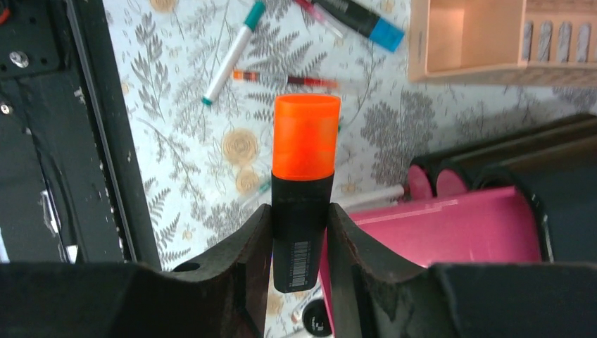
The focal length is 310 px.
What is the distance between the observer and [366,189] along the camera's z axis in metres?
0.354

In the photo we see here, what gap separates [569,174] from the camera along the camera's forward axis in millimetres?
190

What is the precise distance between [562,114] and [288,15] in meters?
0.342

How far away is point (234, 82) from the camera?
1.087ft

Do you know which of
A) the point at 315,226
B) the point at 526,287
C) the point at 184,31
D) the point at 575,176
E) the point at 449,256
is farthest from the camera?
the point at 184,31

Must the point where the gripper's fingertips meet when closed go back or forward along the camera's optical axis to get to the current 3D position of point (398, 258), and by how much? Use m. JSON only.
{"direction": "back", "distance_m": 0.070}

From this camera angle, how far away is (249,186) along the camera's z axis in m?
0.344

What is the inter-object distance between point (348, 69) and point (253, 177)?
16.1 cm

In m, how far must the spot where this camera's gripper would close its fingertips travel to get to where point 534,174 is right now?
0.157

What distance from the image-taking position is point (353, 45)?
0.336 m

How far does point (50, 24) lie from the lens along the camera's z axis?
0.307 metres

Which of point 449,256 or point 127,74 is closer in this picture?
point 449,256

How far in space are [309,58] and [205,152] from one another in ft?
0.508

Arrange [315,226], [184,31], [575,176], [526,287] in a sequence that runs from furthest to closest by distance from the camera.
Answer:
[184,31] → [575,176] → [315,226] → [526,287]

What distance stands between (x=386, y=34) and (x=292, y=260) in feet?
0.904

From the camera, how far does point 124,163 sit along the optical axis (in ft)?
1.102

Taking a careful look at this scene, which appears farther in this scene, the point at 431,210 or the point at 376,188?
the point at 376,188

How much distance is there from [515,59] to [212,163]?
1.012 ft

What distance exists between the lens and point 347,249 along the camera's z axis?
0.293 ft

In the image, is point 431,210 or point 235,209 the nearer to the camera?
point 431,210

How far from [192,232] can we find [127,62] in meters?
0.197

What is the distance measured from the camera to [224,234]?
0.349 metres

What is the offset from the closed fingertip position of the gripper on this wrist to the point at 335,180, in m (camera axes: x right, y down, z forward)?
(0.040, -0.009, 0.201)

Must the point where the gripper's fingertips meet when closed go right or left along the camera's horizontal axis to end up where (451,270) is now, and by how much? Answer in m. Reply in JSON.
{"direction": "right", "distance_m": 0.017}

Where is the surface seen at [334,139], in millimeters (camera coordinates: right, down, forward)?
(14, -14, 125)

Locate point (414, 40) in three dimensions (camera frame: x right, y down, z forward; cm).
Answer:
(12.2, -14.2, 32.7)

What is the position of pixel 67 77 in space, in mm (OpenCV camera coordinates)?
(-247, -100, 318)
